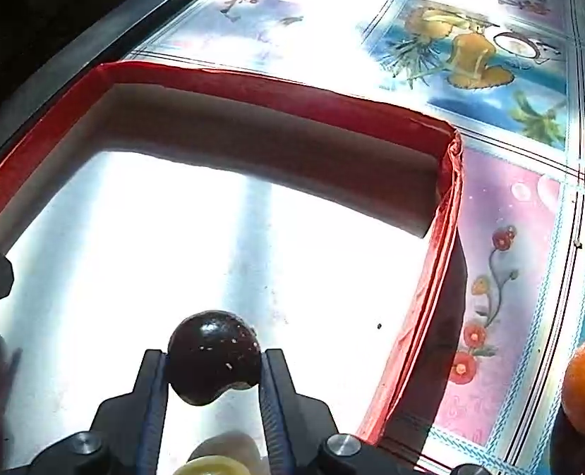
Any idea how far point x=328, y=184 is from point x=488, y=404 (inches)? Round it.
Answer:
4 in.
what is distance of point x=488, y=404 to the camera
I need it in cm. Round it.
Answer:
13 cm.
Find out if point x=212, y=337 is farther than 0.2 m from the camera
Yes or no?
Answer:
No.
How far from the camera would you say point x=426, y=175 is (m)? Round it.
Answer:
0.18 m.
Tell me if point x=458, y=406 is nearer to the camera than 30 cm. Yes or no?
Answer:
Yes.
